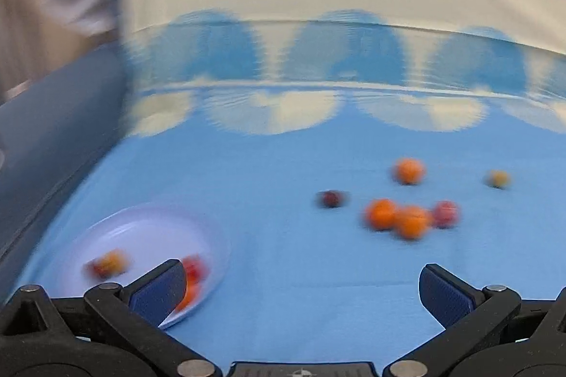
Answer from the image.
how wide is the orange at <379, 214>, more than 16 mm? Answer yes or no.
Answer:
Yes
